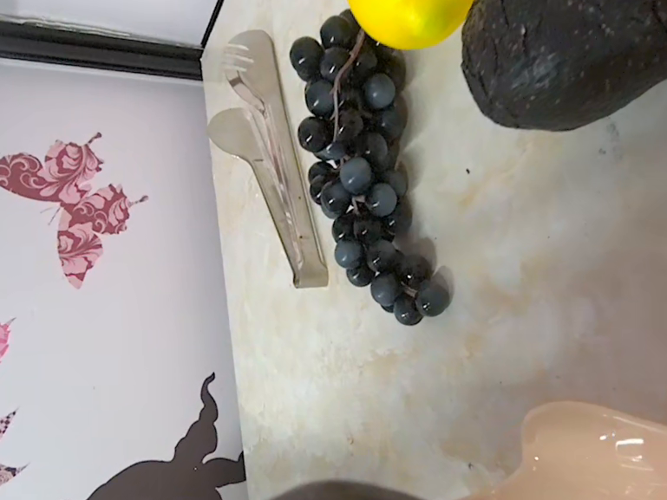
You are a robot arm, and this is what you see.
Measured from the camera, pixel x=441, y=275 is 33 centimetres away.
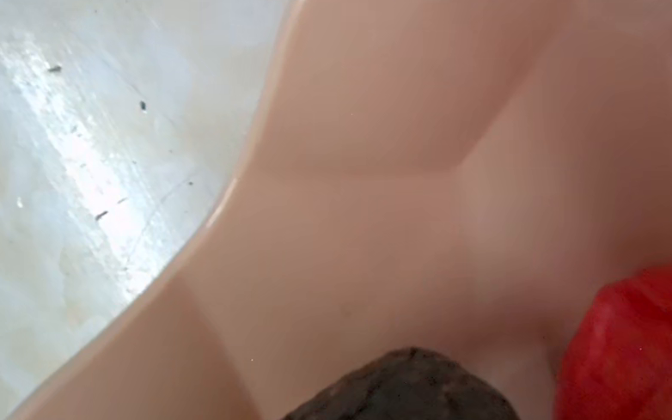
Measured from the camera, pixel x=402, y=143 is 11 centimetres away.
